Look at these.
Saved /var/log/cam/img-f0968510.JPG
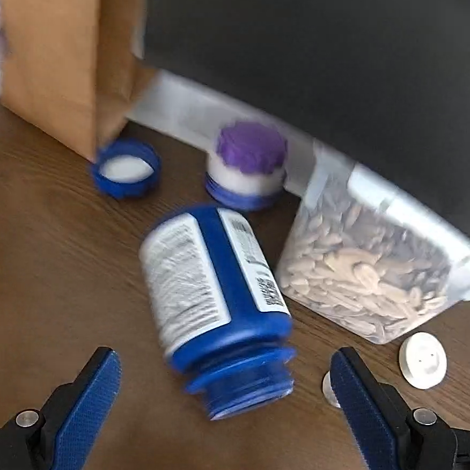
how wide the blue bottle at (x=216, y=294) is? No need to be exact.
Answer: 2 inches
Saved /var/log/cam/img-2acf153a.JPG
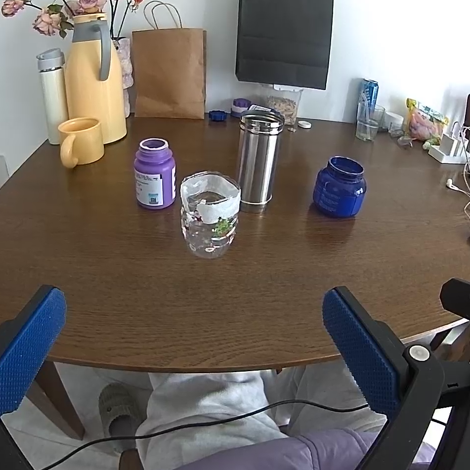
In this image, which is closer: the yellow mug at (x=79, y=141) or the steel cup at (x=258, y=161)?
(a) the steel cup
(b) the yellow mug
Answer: (a) the steel cup
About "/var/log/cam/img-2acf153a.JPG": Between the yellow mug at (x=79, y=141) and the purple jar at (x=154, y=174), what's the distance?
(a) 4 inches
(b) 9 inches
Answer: (b) 9 inches
